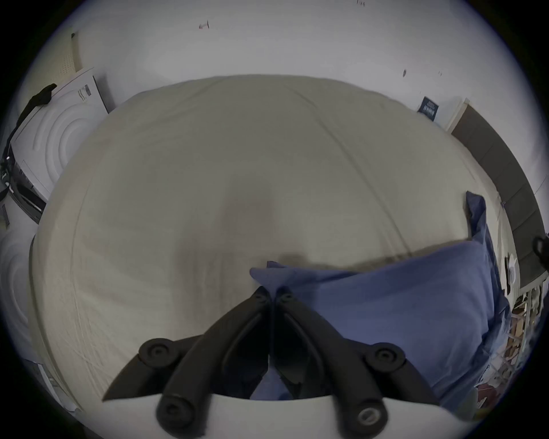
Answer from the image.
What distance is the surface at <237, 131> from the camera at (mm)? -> About 211 millimeters.
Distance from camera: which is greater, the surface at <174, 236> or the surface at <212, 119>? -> The surface at <212, 119>.
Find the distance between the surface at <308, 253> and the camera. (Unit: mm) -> About 133 millimeters.
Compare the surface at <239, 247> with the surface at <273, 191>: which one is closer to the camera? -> The surface at <239, 247>.
